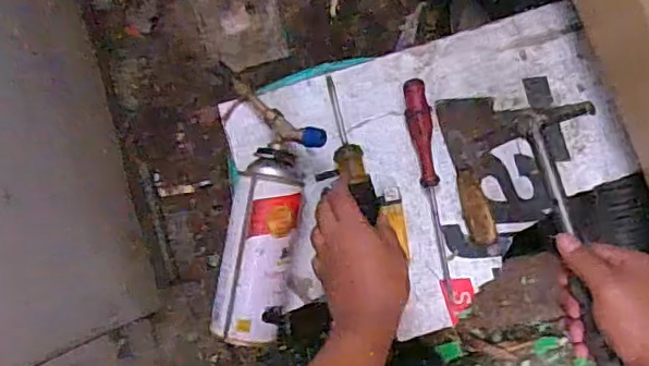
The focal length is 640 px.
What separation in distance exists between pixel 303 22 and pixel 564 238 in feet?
2.41

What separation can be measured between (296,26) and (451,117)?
1.781 ft

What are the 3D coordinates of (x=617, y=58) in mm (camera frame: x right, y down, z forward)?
(243, -103, 528)

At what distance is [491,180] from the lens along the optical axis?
64.7 centimetres

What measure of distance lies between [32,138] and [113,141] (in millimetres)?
208

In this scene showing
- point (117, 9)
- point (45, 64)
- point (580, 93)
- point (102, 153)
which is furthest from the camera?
point (117, 9)

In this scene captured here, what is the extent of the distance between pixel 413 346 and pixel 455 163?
577 mm

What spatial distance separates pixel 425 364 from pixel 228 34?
2.217 ft

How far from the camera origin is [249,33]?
3.637ft

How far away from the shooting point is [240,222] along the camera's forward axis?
0.60 meters

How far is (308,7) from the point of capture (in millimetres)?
1119

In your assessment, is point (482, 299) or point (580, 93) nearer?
point (580, 93)

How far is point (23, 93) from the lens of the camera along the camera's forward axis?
74.8 centimetres

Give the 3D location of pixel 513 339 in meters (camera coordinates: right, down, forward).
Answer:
(0.328, 0.271, 1.108)

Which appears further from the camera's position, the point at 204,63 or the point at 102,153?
the point at 204,63

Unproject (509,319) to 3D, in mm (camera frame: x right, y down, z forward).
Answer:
(319, 236, 1105)

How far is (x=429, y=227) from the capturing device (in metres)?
0.65

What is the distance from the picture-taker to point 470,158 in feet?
2.13

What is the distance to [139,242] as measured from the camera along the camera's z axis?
942mm

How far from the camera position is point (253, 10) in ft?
3.63

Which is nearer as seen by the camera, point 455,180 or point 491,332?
point 455,180

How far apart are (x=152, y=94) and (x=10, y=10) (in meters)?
0.35

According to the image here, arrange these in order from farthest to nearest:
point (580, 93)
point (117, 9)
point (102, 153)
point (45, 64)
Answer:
point (117, 9) > point (102, 153) > point (45, 64) > point (580, 93)
